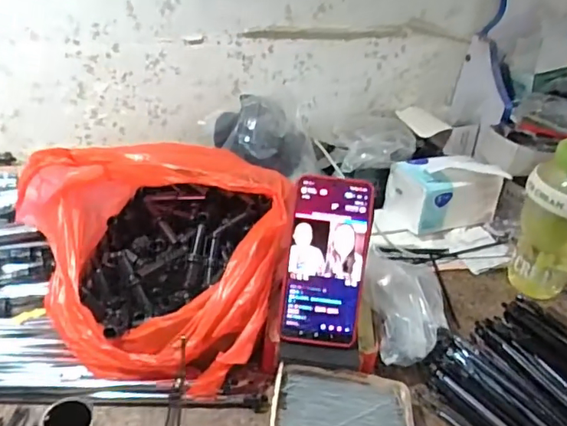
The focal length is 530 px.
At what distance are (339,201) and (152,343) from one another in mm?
223

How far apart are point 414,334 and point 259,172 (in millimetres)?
253

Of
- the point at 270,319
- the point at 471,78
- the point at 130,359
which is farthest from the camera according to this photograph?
the point at 471,78

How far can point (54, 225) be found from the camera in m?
0.55

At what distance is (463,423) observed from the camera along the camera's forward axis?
0.54 meters

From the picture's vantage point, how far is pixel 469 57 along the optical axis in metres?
0.90

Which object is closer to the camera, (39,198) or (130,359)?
(130,359)

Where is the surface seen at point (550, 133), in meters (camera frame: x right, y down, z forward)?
(0.395, -0.117, 0.785)

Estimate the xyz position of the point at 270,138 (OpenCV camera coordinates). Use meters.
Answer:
(-0.019, -0.105, 0.746)

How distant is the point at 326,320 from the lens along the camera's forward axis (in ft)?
1.73

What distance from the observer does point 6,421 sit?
0.49 m

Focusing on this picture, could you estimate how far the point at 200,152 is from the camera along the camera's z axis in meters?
0.64

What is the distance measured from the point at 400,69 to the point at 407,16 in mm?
89

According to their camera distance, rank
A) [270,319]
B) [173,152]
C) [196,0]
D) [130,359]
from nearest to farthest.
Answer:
[130,359]
[270,319]
[173,152]
[196,0]

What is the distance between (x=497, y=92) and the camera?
85.3 cm

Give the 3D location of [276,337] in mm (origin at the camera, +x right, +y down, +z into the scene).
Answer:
(-7, 126, 535)

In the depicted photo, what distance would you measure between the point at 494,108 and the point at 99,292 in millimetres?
662

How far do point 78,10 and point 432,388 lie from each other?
2.077 feet

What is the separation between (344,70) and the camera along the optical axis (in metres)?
0.86

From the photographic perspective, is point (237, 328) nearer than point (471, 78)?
Yes

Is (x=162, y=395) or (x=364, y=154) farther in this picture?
(x=364, y=154)

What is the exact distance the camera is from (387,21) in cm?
83.0

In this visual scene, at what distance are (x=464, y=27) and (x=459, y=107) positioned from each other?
13.4cm
